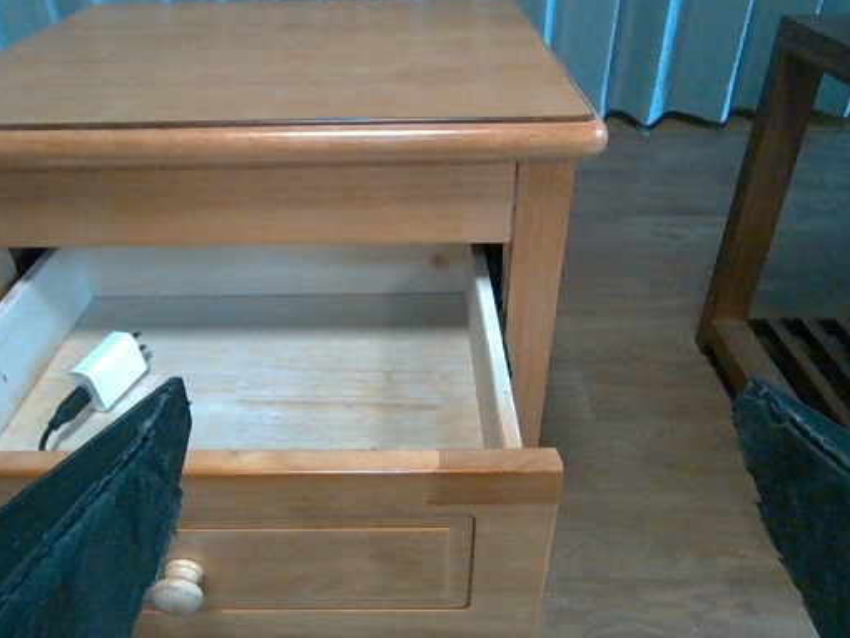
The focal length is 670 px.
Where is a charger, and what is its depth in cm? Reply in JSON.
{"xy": [116, 363], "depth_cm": 47.0}
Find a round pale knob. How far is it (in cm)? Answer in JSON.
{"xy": [174, 595], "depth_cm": 30.9}
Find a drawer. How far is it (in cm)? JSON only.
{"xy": [368, 496], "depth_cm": 29.9}
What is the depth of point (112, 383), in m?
0.467
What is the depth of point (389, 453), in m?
0.300
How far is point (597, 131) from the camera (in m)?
0.404
